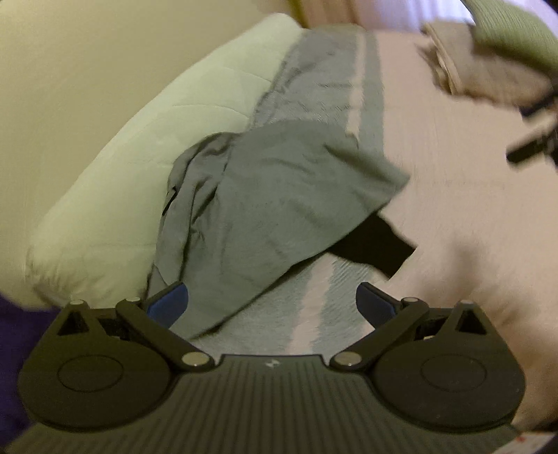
Question: Say the depth of pixel <142, 105>. Measure in centimeters. A rough figure will do.
Answer: About 58 centimetres.

Question: how far away is pixel <255, 301> from the camera in this shot
Measure in centimeters. A rough figure will do.
Answer: About 43 centimetres.

Question: Verify: pixel <385, 207> has smaller depth from the camera than pixel <313, 306>.
Answer: No.

